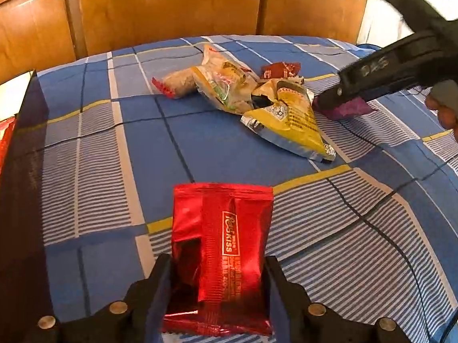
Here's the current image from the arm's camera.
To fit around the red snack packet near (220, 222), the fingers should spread 4.0 centimetres.
